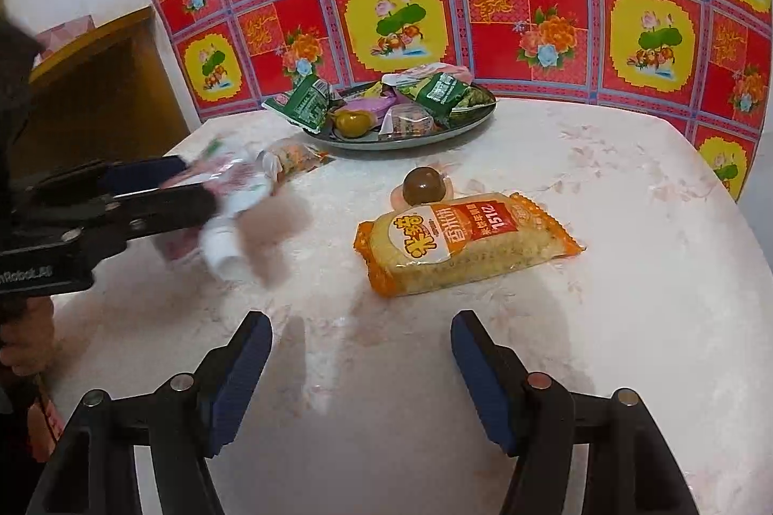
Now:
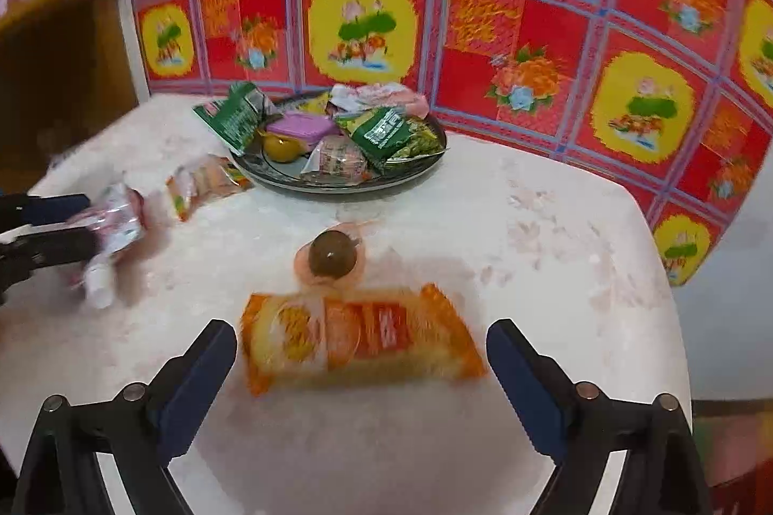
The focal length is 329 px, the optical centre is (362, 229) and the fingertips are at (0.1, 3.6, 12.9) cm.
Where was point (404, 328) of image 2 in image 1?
[507, 215]
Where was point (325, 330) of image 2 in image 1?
[440, 225]
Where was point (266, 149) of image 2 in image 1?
[339, 128]
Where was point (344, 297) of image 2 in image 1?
[448, 203]
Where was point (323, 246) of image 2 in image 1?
[415, 180]
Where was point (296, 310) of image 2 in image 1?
[409, 217]
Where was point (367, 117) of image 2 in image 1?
[425, 82]
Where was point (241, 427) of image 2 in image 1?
[370, 339]
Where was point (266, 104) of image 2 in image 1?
[330, 90]
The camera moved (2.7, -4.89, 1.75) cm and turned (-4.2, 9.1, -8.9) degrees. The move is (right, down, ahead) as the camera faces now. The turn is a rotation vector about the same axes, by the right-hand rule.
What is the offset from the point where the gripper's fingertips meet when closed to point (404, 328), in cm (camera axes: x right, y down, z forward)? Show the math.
Same point in image 1: (507, 215)
Lens distortion: small
Without the rotation = (507, 215) rotated by (4.2, -9.1, 8.9) degrees = (451, 210)
Shift in y = 210 − 328 = -118 px
Pixels from centre = 210 − 229 = -19 px
Depth = (focal length × move down − pixels from centre × move ahead) ÷ shift = (329 × (-4.89) − (-19) × 1.75) ÷ (-118) = (-1608.81 − (-33.25)) ÷ (-118) = -1575.56 ÷ (-118) = 13.4 cm
Right of the camera ≈ 1.7 cm
Down from the camera ≈ 4.2 cm
From the fingertips = (right, down, depth) − fingertips = (1.7, 4.2, 13.4) − (0.1, 3.6, 12.9) = (1.6, 0.6, 0.5) cm
Between the fingers? yes
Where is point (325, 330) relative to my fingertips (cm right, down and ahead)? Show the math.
Same point in image 1: (440, 225)
Lens distortion: small
Without the rotation = (440, 225) rotated by (4.2, -9.1, 8.9) degrees = (388, 209)
Shift in y = 209 − 330 = -121 px
Pixels from centre = 209 − 229 = -20 px
Depth = (focal length × move down − pixels from centre × move ahead) ÷ shift = (329 × (-4.89) − (-20) × 1.75) ÷ (-121) = (-1608.81 − (-35)) ÷ (-121) = -1573.81 ÷ (-121) = 13.0 cm
Right of the camera ≈ -1.5 cm
Down from the camera ≈ 4.2 cm
From the fingertips = (right, down, depth) − fingertips = (-1.5, 4.2, 13.0) − (0.1, 3.6, 12.9) = (-1.6, 0.6, 0.1) cm
Between the fingers? yes
